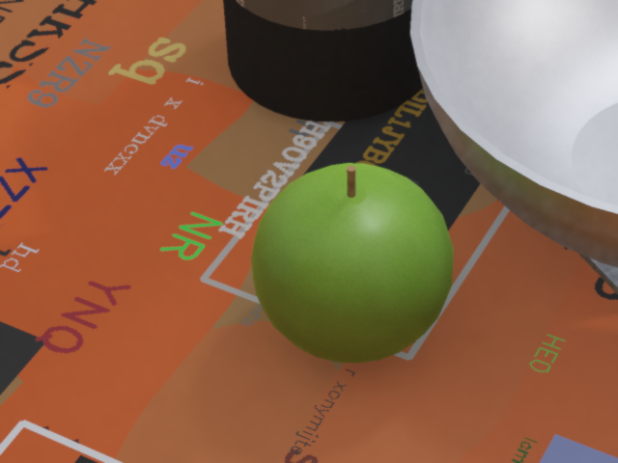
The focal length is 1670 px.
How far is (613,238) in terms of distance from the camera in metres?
0.466

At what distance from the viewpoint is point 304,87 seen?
57.1cm

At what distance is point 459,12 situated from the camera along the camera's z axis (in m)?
0.556

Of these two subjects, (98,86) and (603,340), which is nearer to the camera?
(603,340)

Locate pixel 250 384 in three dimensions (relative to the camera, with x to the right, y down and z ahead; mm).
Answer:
(-17, 46, 500)

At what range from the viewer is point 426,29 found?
0.530 m

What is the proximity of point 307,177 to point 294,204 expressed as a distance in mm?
13

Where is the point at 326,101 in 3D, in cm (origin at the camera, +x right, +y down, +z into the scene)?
(0.6, -4.5, 57.4)

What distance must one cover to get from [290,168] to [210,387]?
99 millimetres

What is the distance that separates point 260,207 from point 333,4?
0.234 feet

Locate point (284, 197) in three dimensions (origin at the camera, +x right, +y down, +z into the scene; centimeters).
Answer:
(-0.7, -1.0, 48.7)

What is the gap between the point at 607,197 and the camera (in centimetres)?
54.4

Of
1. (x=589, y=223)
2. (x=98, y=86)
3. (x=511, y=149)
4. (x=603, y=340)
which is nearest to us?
(x=589, y=223)

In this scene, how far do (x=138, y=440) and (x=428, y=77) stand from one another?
0.137m

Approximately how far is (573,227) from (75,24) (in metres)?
0.239

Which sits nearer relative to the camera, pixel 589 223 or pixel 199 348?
pixel 589 223

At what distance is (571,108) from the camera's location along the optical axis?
0.574 metres

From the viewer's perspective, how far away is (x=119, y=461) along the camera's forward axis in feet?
1.576

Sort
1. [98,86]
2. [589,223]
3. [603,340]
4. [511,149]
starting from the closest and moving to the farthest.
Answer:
[589,223], [603,340], [511,149], [98,86]

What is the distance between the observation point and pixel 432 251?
0.477 metres

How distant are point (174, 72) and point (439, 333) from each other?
6.19 inches

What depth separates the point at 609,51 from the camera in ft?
1.928

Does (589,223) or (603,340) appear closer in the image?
(589,223)
